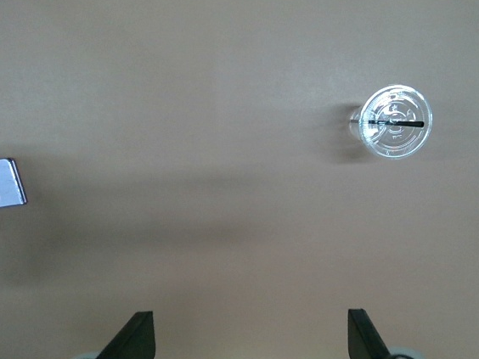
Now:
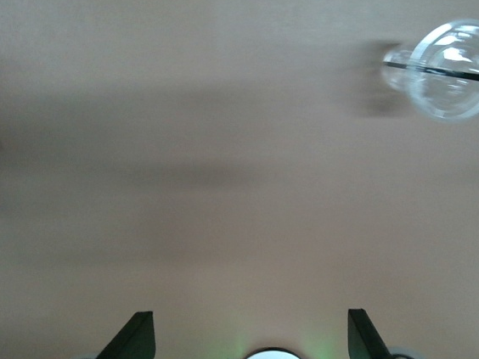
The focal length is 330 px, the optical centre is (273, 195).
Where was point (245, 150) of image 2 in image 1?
[241, 194]
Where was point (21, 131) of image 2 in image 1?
[60, 183]
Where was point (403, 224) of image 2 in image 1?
[383, 256]
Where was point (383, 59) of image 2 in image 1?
[349, 118]
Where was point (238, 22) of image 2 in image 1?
[233, 95]
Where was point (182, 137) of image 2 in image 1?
[189, 185]
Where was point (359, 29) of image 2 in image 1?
[327, 96]
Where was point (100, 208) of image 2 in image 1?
[118, 248]
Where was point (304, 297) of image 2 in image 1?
[299, 332]
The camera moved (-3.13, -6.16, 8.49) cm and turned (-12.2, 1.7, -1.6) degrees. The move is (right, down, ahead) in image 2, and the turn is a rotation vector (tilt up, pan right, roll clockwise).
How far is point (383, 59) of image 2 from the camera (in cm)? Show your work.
Match in image 1: (349, 118)
Lens distortion: small
Corrected for the turn = (349, 118) rotated by (12.2, -1.7, 1.6) degrees = (347, 42)
Parallax in x = 347 - 383 = -36 px
Pixels from centre = 347 - 273 = 74 px
Depth = (focal length × move right - pixels from centre × move ahead) / parallax = (330 × (-3.13) - 74 × 8.49) / (-36) = (-1032.9 - 628.26) / (-36) = -1661.16 / (-36) = 46.1 cm
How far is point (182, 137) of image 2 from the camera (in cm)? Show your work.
Match in image 1: (189, 185)
Lens distortion: small
Corrected for the turn = (189, 185) rotated by (12.2, -1.7, 1.6) degrees = (177, 110)
Parallax in y = 110 - 137 = -27 px
Pixels from centre = 110 - 195 = -85 px
Depth = (focal length × move down - pixels from centre × move ahead) / parallax = (330 × (-6.16) - (-85) × 8.49) / (-27) = (-2032.8 - (-721.65)) / (-27) = -1311.15 / (-27) = 48.6 cm
